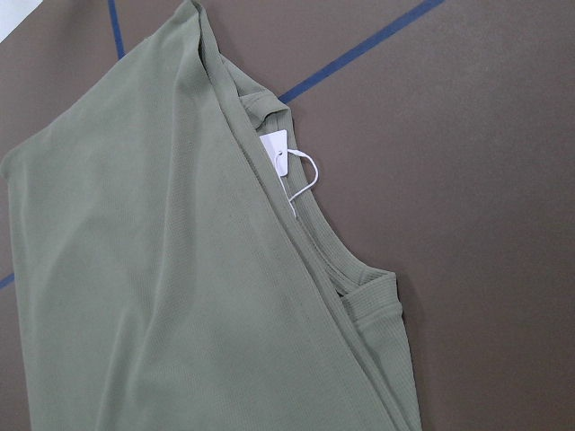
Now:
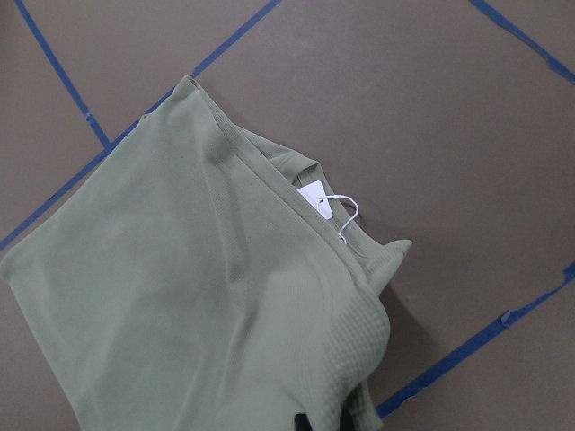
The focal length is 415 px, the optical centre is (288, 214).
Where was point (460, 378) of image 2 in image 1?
out of view
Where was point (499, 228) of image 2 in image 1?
out of view
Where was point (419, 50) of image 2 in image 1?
out of view
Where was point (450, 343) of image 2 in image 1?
out of view
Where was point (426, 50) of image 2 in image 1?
out of view
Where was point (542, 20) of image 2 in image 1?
out of view
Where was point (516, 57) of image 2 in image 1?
out of view
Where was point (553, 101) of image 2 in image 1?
out of view
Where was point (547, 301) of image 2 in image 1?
out of view
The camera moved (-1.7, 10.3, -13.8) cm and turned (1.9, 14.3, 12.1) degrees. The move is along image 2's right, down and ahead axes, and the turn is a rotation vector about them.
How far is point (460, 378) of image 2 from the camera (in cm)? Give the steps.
Same point in image 1: out of view, so can't triangulate
Estimated depth ≈ 33.7 cm
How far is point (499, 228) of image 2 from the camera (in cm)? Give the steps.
Same point in image 1: out of view, so can't triangulate
Estimated depth ≈ 35.2 cm
